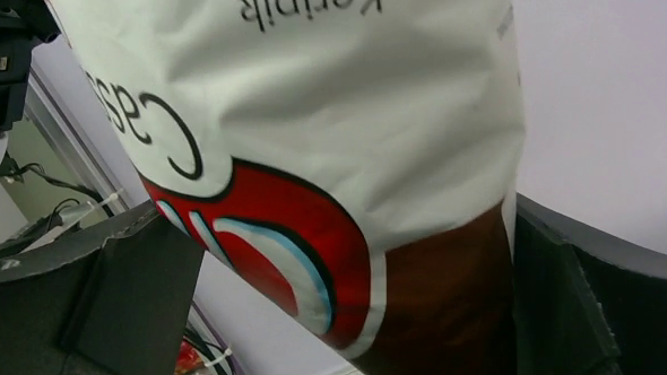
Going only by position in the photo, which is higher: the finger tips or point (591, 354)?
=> the finger tips
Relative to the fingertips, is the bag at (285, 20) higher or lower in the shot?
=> higher
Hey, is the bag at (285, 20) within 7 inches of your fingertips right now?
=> yep
